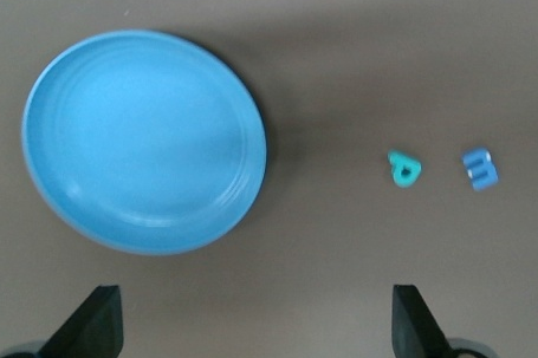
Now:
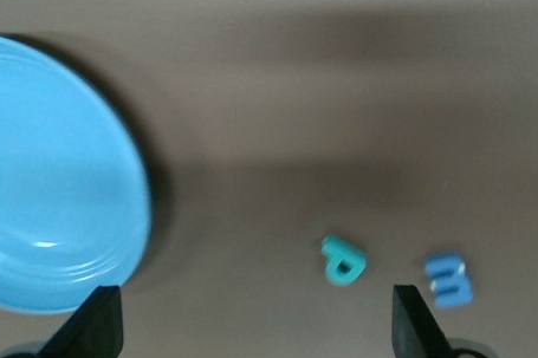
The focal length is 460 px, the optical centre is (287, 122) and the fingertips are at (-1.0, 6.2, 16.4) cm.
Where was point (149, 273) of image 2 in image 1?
[264, 196]
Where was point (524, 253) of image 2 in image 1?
[528, 138]
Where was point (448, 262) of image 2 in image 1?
[478, 154]
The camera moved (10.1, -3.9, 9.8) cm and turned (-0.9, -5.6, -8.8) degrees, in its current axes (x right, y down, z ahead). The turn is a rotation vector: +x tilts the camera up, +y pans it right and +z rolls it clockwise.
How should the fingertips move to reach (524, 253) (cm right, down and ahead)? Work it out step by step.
In image 1: (528, 138)
Lens distortion: small
Without the rotation = (528, 138) rotated by (0.9, 5.6, 8.8) degrees = (583, 174)
Shift in y = 174 - 253 = -79 px
Pixels from centre = 174 - 122 = 52 px
Depth = (focal length × move down - pixels from centre × move ahead) / shift = (460 × (-3.9) - 52 × 9.8) / (-79) = (-1794 - 509.6) / (-79) = -2303.6 / (-79) = 29.2 cm
Right of the camera ≈ 15.3 cm
Down from the camera ≈ 8.4 cm
From the fingertips = (right, down, depth) - fingertips = (15.3, 8.4, 29.2) - (-1.0, 6.2, 16.4) = (16.3, 2.2, 12.8) cm
Between the fingers? no
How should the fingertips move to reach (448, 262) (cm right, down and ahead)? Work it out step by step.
In image 1: (478, 154)
Lens distortion: small
Without the rotation = (478, 154) rotated by (0.9, 5.6, 8.8) degrees = (526, 182)
Shift in y = 182 - 262 = -80 px
Pixels from centre = 182 - 122 = 60 px
Depth = (focal length × move down - pixels from centre × move ahead) / shift = (460 × (-3.9) - 60 × 9.8) / (-80) = (-1794 - 588) / (-80) = -2382 / (-80) = 29.8 cm
Right of the camera = (x - centre x) × depth / focal length = (448 - 287) × 29.8 / 460 = 10.4 cm
Down from the camera = (y - centre y) × depth / focal length = (262 - 122) × 29.8 / 460 = 9.1 cm
From the fingertips = (right, down, depth) - fingertips = (10.4, 9.1, 29.8) - (-1.0, 6.2, 16.4) = (11.4, 2.9, 13.4) cm
Between the fingers? no
